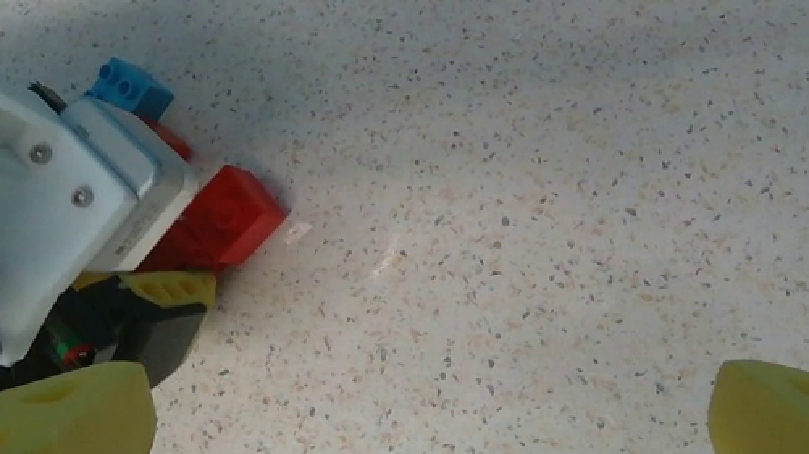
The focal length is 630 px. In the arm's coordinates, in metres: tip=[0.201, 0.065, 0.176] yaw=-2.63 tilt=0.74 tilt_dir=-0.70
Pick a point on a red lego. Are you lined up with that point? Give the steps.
Red lego: at (233, 215)
Spot straight below the gripper: (558, 334)
Gap right in the picture: about -0.136 m
Gap up in the picture: about 0.051 m
Picture right, in the arm's axes = (cos(yaw), sin(yaw)) = (cos(-2.63), sin(-2.63)) = (-0.872, -0.490)
Picture up, in the arm's axes = (-sin(yaw), cos(yaw)) = (0.490, -0.872)
Move = gap right * picture right + gap up * picture up = -0.136 * (-0.872, -0.490) + 0.051 * (0.490, -0.872) = (0.144, 0.022) m
Target = tip + move = (0.201, 0.065) + (0.144, 0.022) = (0.345, 0.087) m
Distance to move = sqrt(0.144^2 + 0.022^2) = 0.146 m
Lined up (within 0.02 m)? 0.146 >= 0.02, so no
